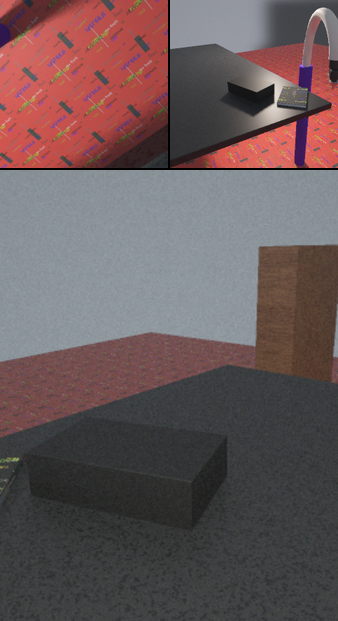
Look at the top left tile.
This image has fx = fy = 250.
- Under 0.6 m from the camera, the spot at pixel <88, 42>? True or false?
- false
- Under 0.53 m from the camera, the spot at pixel <8, 167>? True or false?
- false
- Under 0.6 m from the camera, the spot at pixel <6, 165>? True or false?
- false
- Under 0.5 m from the camera, the spot at pixel <147, 90>? True or false?
- false
- Under 0.5 m from the camera, the spot at pixel <93, 78>? True or false?
- false
